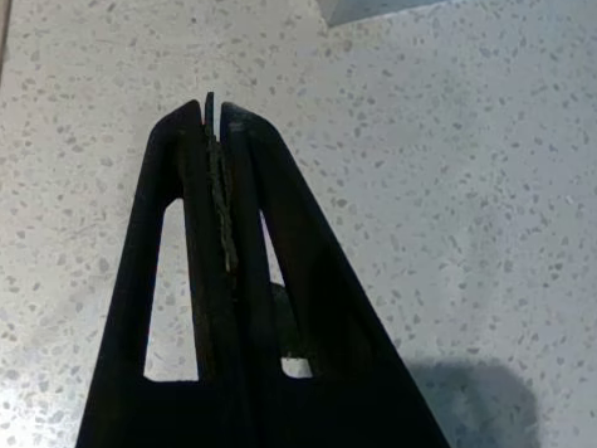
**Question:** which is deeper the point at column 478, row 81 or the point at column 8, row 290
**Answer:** point at column 478, row 81

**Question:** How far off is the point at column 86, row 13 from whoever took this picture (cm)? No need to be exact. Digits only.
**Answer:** 31

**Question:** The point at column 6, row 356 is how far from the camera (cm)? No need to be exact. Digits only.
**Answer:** 28

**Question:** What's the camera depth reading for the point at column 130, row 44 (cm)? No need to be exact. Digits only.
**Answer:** 31

